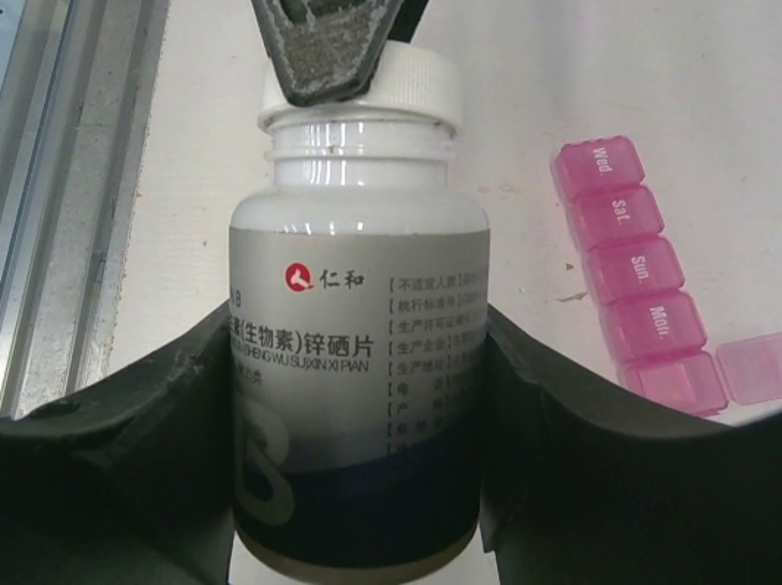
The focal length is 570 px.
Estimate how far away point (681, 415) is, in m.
0.07
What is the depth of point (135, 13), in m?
0.35
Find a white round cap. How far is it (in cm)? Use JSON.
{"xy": [415, 82], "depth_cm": 9.7}
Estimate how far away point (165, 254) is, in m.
0.30
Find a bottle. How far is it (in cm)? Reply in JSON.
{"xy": [360, 258], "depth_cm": 9.0}
